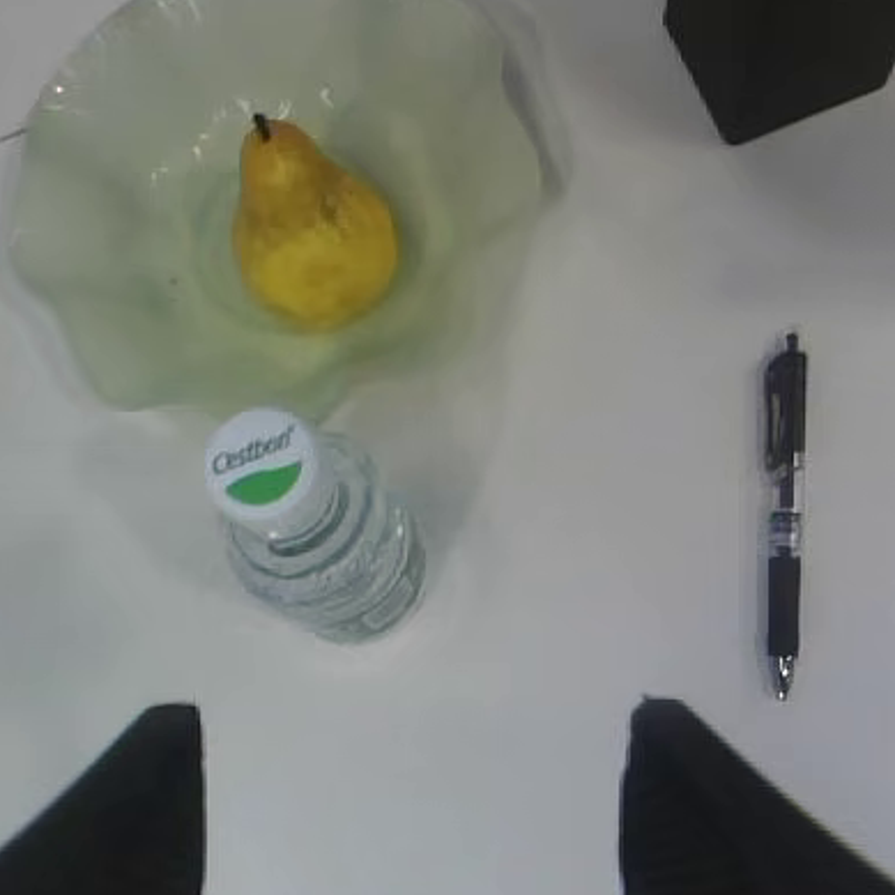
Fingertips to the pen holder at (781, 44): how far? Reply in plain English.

Straight-line range from the fingertips to the pen holder at (781, 44): 39.4 cm.

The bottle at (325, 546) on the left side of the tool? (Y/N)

Y.

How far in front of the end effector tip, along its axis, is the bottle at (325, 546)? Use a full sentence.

Only counting the approach direction, the bottle at (325, 546) is forward of the fingertip plane by 20.0 cm.

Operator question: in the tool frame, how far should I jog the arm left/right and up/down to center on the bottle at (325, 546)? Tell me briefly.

Shift 2.2 cm to the left and 6.2 cm down.

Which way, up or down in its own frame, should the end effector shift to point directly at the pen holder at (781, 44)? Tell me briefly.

The gripper should go up.

